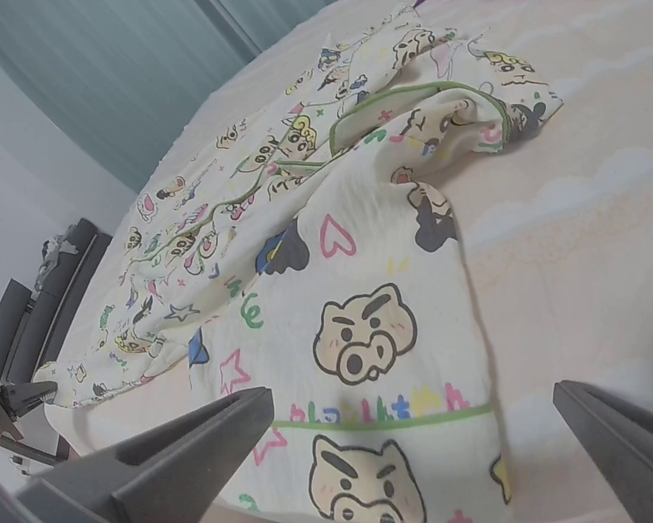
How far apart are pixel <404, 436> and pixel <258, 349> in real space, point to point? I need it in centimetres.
8.9 cm
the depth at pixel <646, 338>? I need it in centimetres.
5.9 cm
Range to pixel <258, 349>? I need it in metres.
0.162 m
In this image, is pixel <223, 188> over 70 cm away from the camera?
no
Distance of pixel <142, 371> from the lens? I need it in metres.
0.250 m
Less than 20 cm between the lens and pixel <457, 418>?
yes
